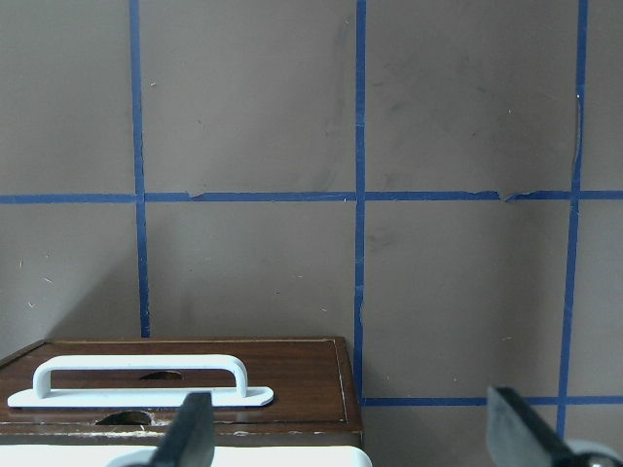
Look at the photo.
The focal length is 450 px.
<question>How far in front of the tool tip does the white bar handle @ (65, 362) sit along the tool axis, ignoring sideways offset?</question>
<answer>about 18.2 cm</answer>
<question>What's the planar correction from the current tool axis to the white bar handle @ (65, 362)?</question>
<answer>left by 20.6 cm / down by 6.1 cm</answer>
